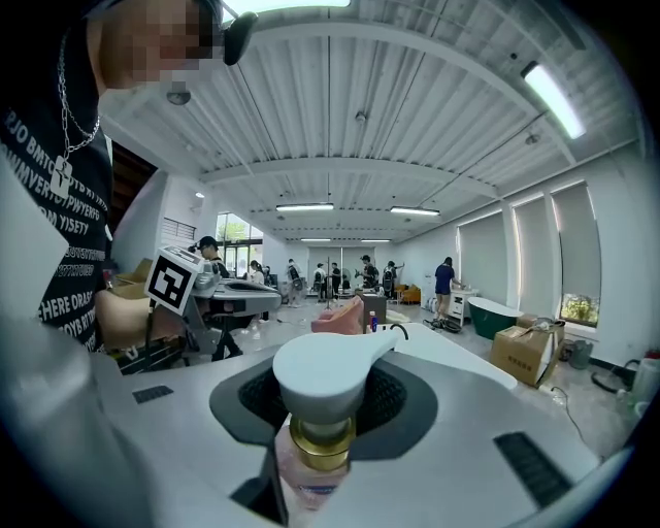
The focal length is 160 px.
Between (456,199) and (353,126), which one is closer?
(353,126)

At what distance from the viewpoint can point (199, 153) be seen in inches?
60.80

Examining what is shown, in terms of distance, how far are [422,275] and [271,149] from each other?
603.7cm

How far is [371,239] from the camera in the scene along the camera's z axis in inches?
226.95

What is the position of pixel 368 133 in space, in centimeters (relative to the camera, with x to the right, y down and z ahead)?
(50.2, -162.1, 151.1)

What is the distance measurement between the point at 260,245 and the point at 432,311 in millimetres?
7252

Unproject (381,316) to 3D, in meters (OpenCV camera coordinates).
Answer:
(1.094, 1.006, 2.989)

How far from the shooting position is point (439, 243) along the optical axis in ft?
14.635

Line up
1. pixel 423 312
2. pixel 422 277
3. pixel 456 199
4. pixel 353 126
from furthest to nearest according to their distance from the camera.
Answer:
pixel 422 277, pixel 423 312, pixel 456 199, pixel 353 126

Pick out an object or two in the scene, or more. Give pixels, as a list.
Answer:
- pump bottle [318, 424]

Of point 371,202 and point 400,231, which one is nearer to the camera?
point 371,202

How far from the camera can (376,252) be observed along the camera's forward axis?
6.267m

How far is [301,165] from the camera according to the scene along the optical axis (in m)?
2.009

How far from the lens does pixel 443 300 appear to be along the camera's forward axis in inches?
134.67

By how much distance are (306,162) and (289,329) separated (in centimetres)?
317.1

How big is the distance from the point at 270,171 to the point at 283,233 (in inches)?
148.66

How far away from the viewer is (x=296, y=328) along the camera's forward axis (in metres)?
3.269

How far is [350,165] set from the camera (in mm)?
2009
